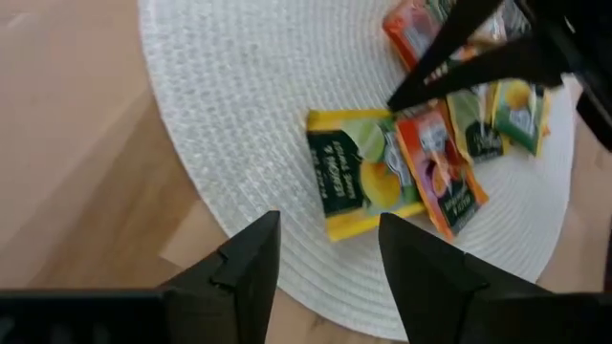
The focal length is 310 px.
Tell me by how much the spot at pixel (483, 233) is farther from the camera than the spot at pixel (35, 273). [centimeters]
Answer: 10.8 centimeters
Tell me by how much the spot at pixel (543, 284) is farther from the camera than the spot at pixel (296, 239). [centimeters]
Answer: 9.2 centimeters
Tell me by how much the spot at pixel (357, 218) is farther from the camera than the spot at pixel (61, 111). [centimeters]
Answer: 4.9 centimeters
